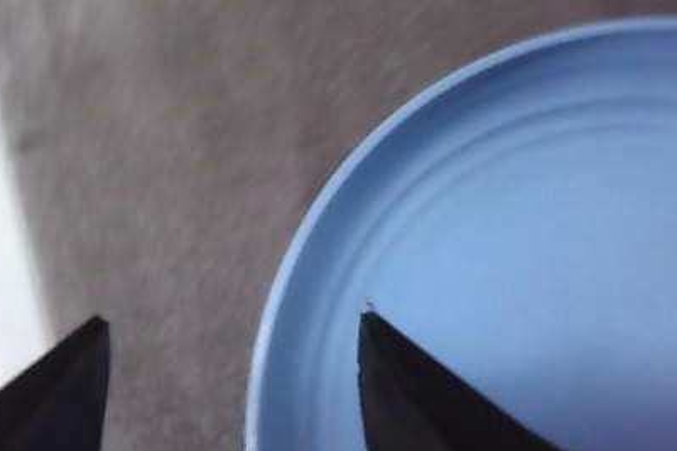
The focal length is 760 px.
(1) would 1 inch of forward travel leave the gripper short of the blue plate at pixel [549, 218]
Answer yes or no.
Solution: Yes.
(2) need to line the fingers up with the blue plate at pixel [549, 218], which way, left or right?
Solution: Right.
